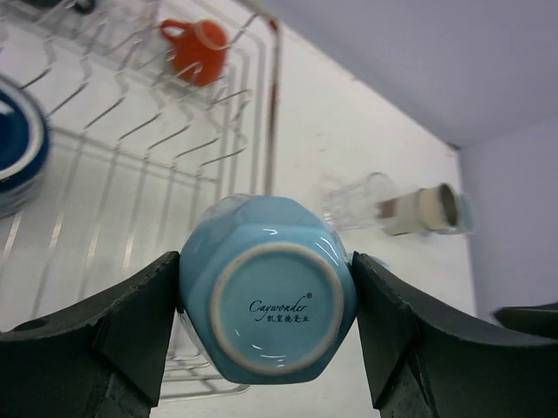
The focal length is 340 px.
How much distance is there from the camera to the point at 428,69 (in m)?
0.718

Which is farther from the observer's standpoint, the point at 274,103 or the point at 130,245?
the point at 274,103

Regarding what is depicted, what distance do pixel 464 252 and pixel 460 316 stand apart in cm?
86.2

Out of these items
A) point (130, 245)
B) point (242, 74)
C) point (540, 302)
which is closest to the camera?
point (130, 245)

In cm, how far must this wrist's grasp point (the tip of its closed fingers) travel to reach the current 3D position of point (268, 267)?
3.3

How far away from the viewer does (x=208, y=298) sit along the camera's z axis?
114mm

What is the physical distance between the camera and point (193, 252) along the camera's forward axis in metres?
0.125

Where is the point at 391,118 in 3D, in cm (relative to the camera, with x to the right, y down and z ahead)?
(23.9, -20.7, 75.3)

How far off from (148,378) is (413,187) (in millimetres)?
718

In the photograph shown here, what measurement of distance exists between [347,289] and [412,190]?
677 mm

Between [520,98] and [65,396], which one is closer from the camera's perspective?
[65,396]

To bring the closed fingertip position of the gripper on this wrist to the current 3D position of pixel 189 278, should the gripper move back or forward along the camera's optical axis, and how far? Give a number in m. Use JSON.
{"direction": "back", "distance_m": 0.029}

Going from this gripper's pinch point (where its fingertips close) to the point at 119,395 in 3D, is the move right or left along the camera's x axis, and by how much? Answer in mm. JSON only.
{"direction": "left", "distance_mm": 41}

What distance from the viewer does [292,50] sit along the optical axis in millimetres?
588

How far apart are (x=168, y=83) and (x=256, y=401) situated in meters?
0.399

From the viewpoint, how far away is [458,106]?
0.829 meters

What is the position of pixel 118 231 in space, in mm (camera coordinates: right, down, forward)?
(-169, 20, 344)

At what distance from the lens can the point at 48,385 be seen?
71 mm

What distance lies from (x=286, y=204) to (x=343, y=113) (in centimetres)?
54.5

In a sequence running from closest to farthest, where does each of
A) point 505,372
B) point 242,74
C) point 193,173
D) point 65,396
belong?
point 505,372 → point 65,396 → point 193,173 → point 242,74

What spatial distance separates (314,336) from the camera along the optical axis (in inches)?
4.71

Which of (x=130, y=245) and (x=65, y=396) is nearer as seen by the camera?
(x=65, y=396)

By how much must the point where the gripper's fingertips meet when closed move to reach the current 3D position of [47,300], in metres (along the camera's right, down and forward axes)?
(-0.200, 0.054, 0.146)

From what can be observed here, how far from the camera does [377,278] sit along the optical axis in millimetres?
118

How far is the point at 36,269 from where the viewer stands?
11.59 inches

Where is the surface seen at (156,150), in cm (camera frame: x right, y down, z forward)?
(-14.7, -7.1, 38.9)

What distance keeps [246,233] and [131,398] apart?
0.207ft
